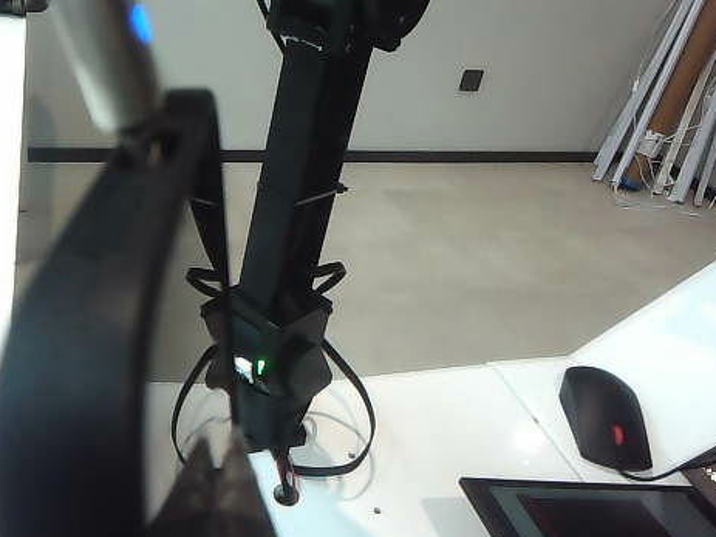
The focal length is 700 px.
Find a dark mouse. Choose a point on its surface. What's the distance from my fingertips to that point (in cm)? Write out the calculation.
Where the fingertips would meet: at (188, 468), depth ≈ 9.5 cm
Dark mouse: at (600, 403), depth ≈ 62.4 cm
Ahead = object depth − fingertip depth = 62.4 − 9.5 = 52.9 cm
Right of the fingertips ≈ 31.2 cm
Down from the fingertips ≈ 15.3 cm
Distance = √(ahead² + right² + down²) = √(52.9² + 31.2² + 15.3²) = 63.3 cm
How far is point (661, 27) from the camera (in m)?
2.710
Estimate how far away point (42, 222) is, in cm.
213.0
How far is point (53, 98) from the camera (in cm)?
236.8
